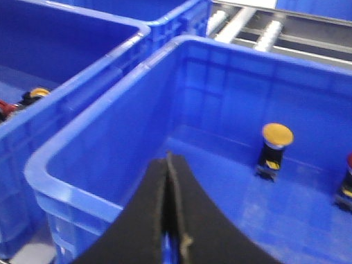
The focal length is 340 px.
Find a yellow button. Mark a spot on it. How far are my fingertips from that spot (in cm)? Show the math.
Where the fingertips would meet: at (169, 183), depth: about 11.7 cm
Yellow button: at (276, 136), depth: about 44.2 cm
Ahead = object depth - fingertip depth = 44.2 - 11.7 = 32.5 cm
Right of the fingertips: about 14.7 cm
Down from the fingertips: about 2.8 cm
Total distance = sqrt(ahead^2 + right^2 + down^2) = sqrt(32.5^2 + 14.7^2 + 2.8^2) = 35.8 cm
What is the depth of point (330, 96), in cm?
44.0
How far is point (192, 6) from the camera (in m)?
0.635
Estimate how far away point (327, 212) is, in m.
0.437
